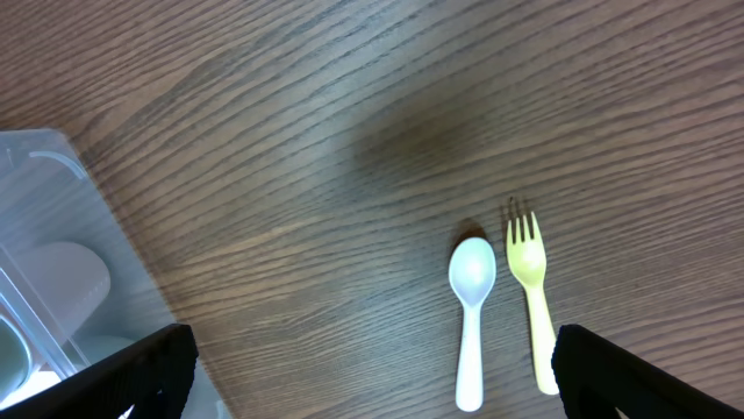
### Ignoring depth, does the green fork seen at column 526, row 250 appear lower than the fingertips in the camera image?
No.

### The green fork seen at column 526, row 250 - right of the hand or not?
Yes.

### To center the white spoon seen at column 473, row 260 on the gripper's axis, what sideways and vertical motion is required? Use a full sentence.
Aligning the claw with the white spoon seen at column 473, row 260 in the gripper frame takes 7.1 cm right and 6.9 cm down.

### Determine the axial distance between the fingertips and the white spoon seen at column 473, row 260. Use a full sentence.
The remaining forward travel before the fingers are even with the white spoon seen at column 473, row 260 is 14.9 cm.

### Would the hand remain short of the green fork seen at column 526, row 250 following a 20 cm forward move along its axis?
No.

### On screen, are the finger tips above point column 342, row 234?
No.

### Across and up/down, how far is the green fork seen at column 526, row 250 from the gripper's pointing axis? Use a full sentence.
To line the gripper up with the green fork seen at column 526, row 250 in its own frame, it should move 10.7 cm right and 6.2 cm down.

